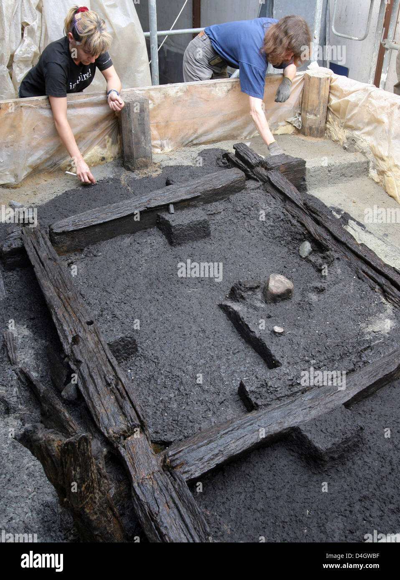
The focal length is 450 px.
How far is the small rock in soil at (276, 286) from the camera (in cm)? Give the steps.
Edge pixels: (263, 288), (293, 288)
Physical size ≈ 22.6 cm
Apparent size = 293 - 263 = 30 px
Distance = focal length × physical size / apparent size = 450 × 22.6 / 30 = 339.0 cm
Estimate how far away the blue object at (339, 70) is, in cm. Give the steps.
Edge pixels: (329, 66), (348, 72)
Physical size ≈ 36.4 cm
Apparent size = √((348 - 329)² + (72 - 66)²) = 20 px
Distance = focal length × physical size / apparent size = 450 × 36.4 / 20 = 819.0 cm
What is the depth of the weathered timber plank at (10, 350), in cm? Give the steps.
Edge pixels: (7, 331), (13, 365)
Physical size ≈ 23.3 cm
Apparent size = √((13 - 7)² + (365 - 331)²) = 35 px
Distance = focal length × physical size / apparent size = 450 × 23.3 / 35 = 299.6 cm
